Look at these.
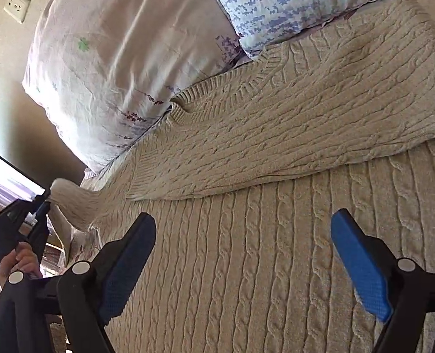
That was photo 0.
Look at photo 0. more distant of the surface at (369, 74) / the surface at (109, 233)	The surface at (109, 233)
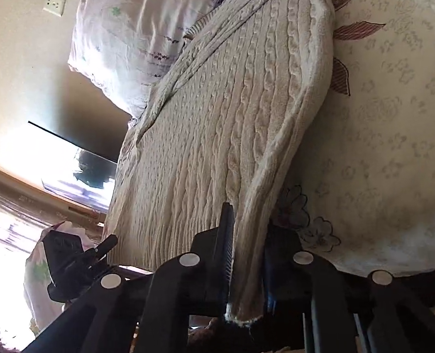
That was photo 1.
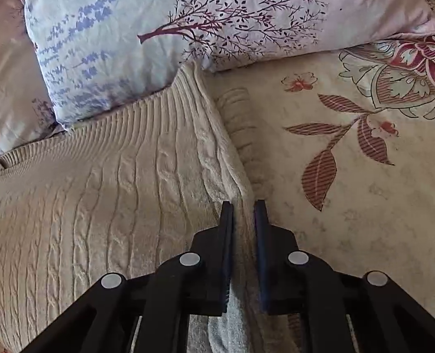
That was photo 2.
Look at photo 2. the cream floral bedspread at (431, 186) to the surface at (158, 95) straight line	8 inches
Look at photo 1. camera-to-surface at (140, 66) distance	22 inches
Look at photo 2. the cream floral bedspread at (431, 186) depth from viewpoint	4 inches
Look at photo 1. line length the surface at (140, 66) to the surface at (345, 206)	24 inches
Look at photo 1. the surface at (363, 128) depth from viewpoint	4 inches
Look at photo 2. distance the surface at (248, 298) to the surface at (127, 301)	2 inches
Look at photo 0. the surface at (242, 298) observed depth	6 inches
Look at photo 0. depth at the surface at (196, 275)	8 inches
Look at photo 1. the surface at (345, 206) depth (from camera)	4 inches
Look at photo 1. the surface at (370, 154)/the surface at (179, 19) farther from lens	The surface at (179, 19)
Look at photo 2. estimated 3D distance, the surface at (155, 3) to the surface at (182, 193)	5 inches
